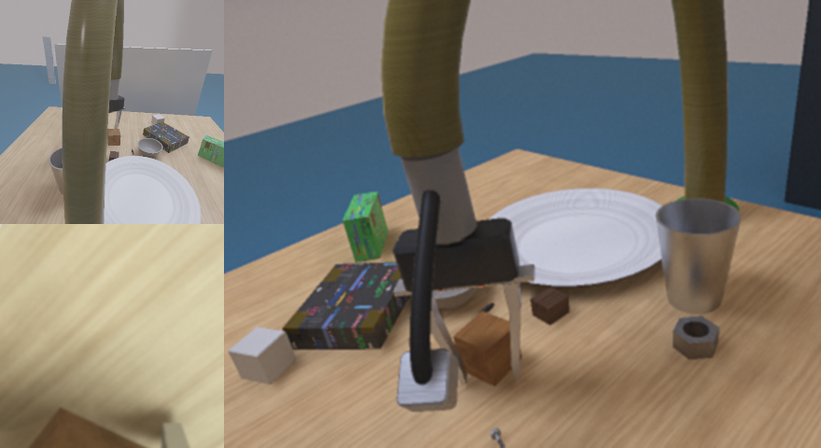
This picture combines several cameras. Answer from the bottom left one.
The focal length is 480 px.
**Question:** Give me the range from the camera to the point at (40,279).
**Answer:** 11.1cm

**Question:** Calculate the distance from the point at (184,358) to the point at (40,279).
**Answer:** 4.1cm

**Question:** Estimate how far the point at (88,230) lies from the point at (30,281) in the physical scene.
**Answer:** 1.9cm

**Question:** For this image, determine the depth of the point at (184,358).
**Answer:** 12.3cm

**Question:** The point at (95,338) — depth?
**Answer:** 12.0cm

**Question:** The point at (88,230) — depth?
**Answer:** 10.3cm

